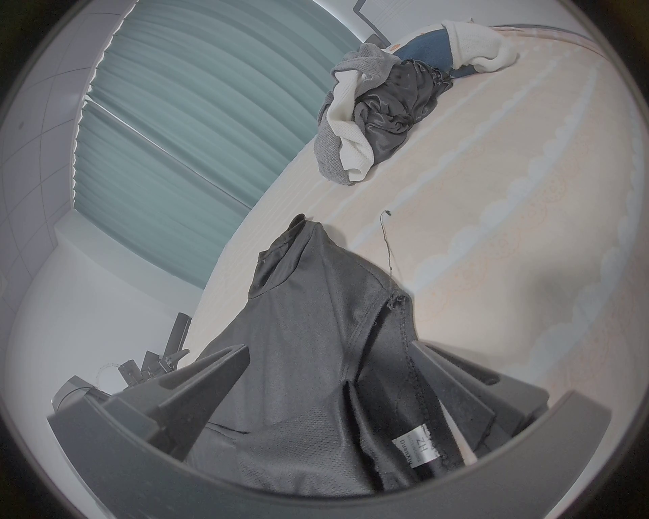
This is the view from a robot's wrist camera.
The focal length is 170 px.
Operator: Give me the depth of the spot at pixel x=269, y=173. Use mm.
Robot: That's 1369 millimetres.
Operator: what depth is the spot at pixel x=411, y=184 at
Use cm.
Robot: Roughly 15.3 centimetres.
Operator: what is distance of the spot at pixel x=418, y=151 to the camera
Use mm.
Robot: Somewhere near 167 millimetres.
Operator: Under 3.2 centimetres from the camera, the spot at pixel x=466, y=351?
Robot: No
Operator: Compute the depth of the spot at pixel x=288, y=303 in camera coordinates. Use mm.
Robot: 201 millimetres.
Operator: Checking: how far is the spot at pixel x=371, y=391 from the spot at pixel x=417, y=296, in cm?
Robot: It's about 6.5 centimetres.
